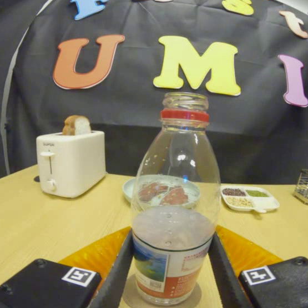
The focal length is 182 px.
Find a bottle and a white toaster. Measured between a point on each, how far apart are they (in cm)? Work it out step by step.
Bottle: pixel (175, 213), depth: about 10.0 cm
White toaster: pixel (70, 163), depth: about 36.2 cm
Offset in the image plane: about 22.5 cm
Depth offset = 36.2 - 10.0 = 26.2 cm
Distance = sqrt(offset in the image plane^2 + depth offset^2) = sqrt(22.5^2 + 26.2^2) = 34.5 cm
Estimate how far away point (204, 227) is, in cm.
10.5
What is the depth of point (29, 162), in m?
0.66
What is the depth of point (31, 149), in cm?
64.9
